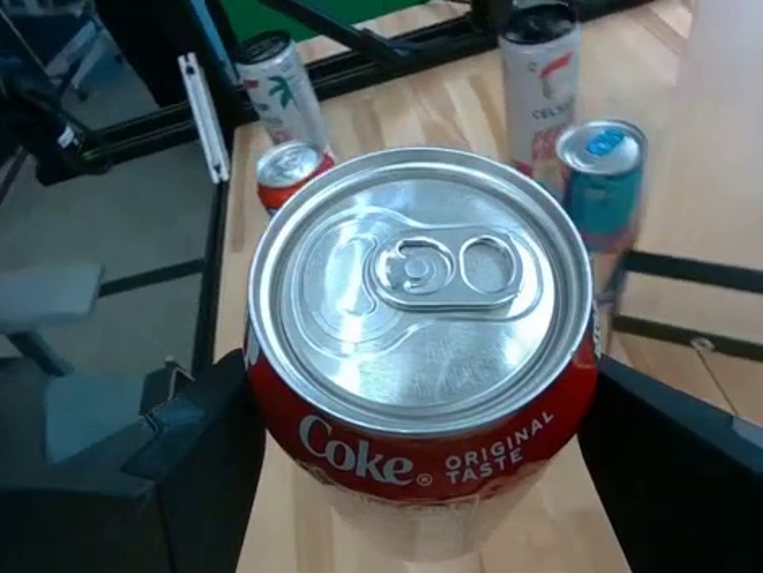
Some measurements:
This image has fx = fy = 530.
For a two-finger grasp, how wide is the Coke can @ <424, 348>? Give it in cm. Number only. 6.1
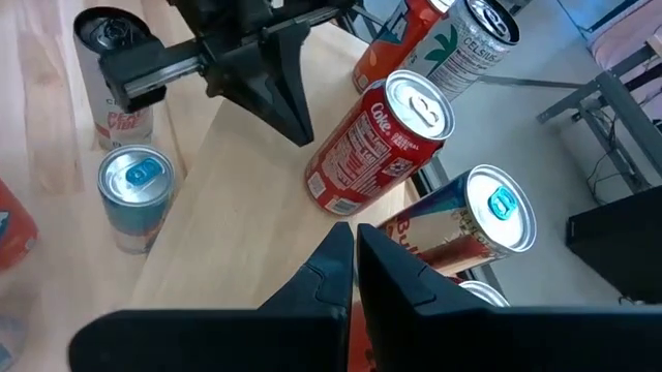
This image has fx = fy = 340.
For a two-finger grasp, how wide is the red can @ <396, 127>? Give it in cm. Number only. 5.9
